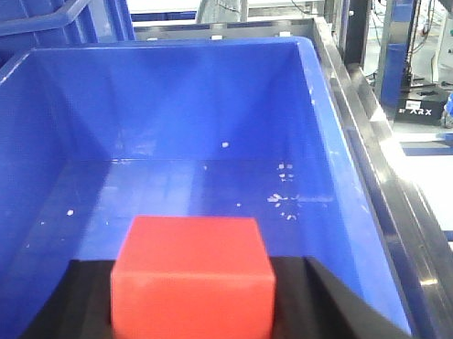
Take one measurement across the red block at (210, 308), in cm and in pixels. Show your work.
Real span ≈ 3.4 cm
Endpoints: (111, 308), (274, 308)
Span in the image = 274 − 111 = 163 px
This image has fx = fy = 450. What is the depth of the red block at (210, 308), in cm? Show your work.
Depth = focal length × real span / span in the image = 450 × 3.4 / 163 = 9.4 cm
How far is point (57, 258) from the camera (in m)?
0.497
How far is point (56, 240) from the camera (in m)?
0.518
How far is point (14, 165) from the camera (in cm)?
50.3
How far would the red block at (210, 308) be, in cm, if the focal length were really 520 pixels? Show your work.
Depth = focal length × real span / span in the image = 520 × 3.4 / 163 = 10.8 cm
